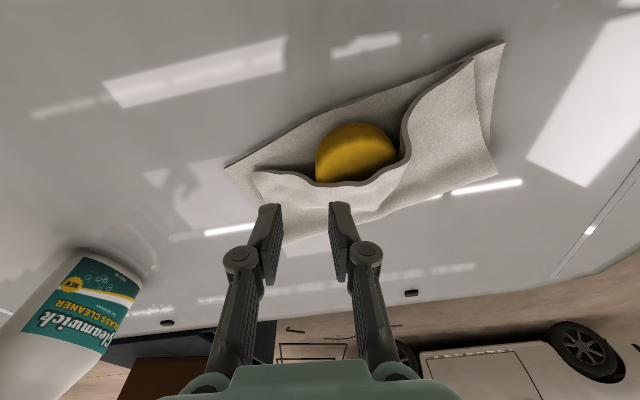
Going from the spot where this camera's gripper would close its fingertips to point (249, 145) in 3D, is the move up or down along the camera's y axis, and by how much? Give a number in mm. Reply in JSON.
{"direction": "up", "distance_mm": 69}

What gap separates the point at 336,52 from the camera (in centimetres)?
16.0

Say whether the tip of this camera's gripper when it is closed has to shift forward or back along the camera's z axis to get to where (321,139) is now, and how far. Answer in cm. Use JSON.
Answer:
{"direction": "forward", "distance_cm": 6.6}

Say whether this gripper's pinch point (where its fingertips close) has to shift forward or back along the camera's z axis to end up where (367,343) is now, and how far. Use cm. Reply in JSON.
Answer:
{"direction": "back", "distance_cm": 6.3}

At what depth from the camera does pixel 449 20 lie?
150mm

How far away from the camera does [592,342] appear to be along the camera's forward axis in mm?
3010

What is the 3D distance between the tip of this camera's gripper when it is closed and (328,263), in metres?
0.226

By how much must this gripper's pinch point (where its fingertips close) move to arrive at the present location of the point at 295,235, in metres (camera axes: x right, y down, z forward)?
(-0.020, 0.022, 0.128)

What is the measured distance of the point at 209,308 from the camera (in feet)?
1.440

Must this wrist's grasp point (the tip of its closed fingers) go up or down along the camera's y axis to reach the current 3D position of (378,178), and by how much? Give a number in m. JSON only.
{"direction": "up", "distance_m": 0.036}

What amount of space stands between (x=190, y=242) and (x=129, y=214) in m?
0.073

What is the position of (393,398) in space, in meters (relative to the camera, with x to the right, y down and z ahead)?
(0.015, 0.039, 0.045)

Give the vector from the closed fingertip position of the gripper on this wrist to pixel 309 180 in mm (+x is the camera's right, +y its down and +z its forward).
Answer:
(0, -36, 62)

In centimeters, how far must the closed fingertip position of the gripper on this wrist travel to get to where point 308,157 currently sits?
9.8

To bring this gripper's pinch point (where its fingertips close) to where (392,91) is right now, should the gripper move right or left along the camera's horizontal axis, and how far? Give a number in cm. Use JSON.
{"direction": "right", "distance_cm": 6.5}

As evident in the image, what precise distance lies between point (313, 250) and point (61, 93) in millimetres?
284

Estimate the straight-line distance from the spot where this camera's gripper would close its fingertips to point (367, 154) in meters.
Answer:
0.082

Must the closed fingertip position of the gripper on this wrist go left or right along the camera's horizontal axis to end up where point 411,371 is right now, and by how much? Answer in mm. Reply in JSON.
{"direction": "right", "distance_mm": 33}

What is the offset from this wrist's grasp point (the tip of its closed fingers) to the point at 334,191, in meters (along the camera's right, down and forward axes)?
(0.021, -0.026, 0.054)

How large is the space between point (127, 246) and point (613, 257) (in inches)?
29.05
